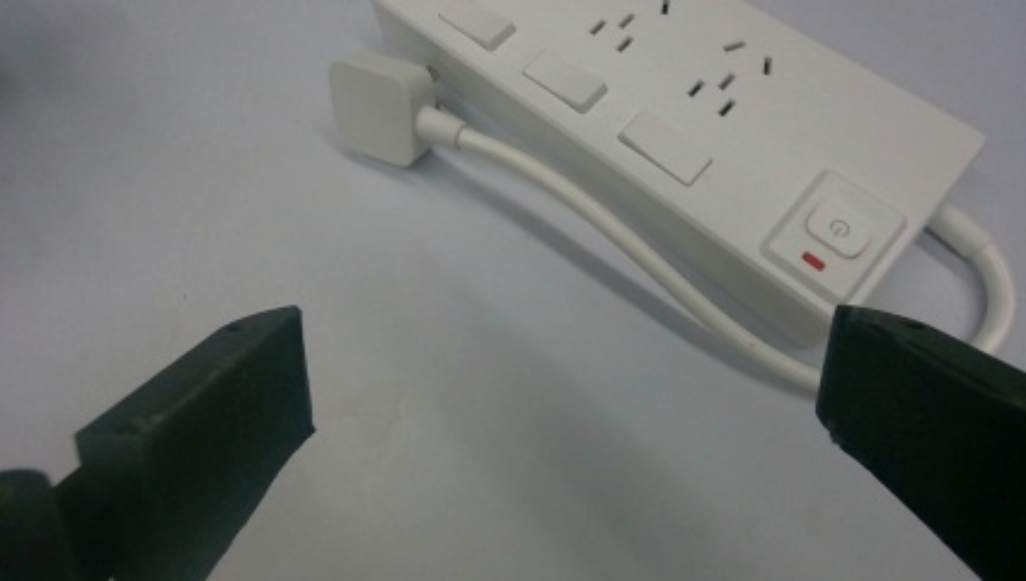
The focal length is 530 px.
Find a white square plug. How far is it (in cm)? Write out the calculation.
Location: (376, 107)
Edges: (381, 56), (381, 160)
Span in pixels = 160 - 56 = 104 px
True span ≈ 3.7 cm
Depth = focal length * true span / span in pixels = 530 * 3.7 / 104 = 18.9 cm
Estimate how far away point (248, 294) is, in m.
0.199
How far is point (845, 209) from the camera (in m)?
0.161
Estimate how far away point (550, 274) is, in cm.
19.1
